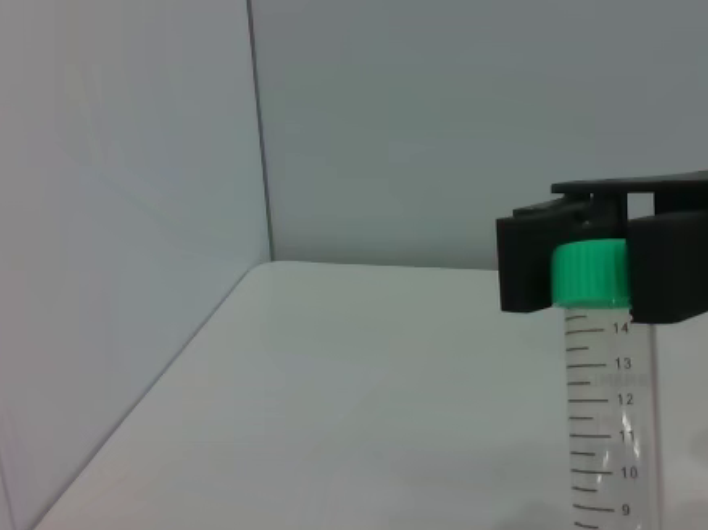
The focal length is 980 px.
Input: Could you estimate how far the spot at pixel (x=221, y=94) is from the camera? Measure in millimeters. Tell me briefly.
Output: Close to 682 millimetres.
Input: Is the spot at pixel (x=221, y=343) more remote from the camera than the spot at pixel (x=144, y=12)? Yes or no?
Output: Yes
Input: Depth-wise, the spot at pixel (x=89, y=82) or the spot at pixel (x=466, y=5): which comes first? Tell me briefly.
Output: The spot at pixel (x=89, y=82) is the nearer one.
